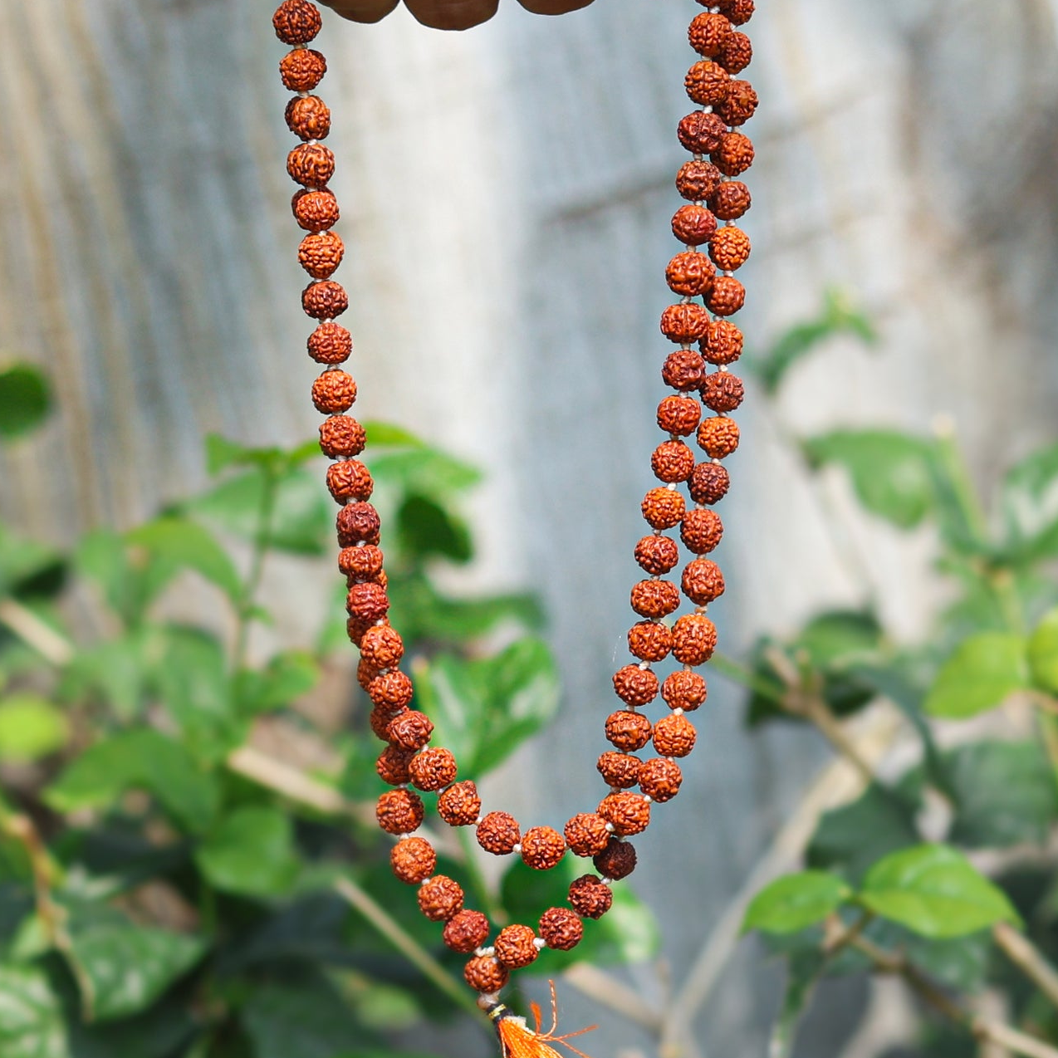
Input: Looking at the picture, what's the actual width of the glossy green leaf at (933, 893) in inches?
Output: 0.7 in
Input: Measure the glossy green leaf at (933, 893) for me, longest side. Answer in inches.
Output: 1.3 in
